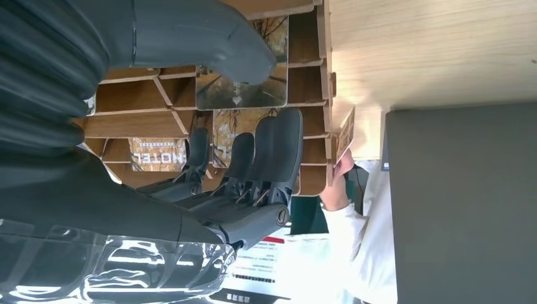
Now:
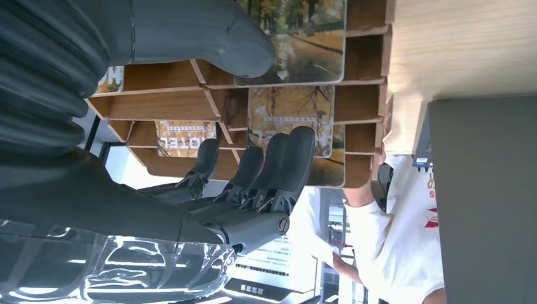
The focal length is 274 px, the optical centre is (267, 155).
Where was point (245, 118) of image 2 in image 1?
[210, 135]
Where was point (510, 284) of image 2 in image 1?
[450, 274]
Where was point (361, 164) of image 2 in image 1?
[317, 174]
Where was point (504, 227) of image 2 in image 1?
[447, 224]
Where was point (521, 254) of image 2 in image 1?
[459, 247]
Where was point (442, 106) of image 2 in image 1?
[399, 116]
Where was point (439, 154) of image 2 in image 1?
[395, 161]
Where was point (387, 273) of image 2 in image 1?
[364, 273]
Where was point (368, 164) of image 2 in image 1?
[324, 173]
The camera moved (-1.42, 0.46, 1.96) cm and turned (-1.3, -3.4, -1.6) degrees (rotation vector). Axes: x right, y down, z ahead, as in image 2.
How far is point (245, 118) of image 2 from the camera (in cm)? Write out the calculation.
Match in image 1: (210, 135)
Lens distortion: small
Without the rotation = (210, 135) rotated by (1.3, 3.4, 1.6) degrees = (227, 128)
Shift in x = 227 - 245 = -18 px
Pixels from centre = 227 - 267 = -40 px
Depth = (focal length · move right - pixels from centre · move ahead) / shift = (274 · (-1.42) - (-40) · 1.96) / (-18) = (-389.08 - (-78.4)) / (-18) = -310.68 / (-18) = 17.3 cm
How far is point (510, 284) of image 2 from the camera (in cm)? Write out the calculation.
Match in image 1: (450, 274)
Lens distortion: small
Without the rotation = (450, 274) rotated by (1.3, 3.4, 1.6) degrees = (469, 277)
Shift in x = 469 - 510 = -41 px
Pixels from centre = 469 - 267 = 202 px
Depth = (focal length · move right - pixels from centre · move ahead) / shift = (274 · (-1.42) - 202 · 1.96) / (-41) = (-389.08 - 395.92) / (-41) = -785 / (-41) = 19.1 cm
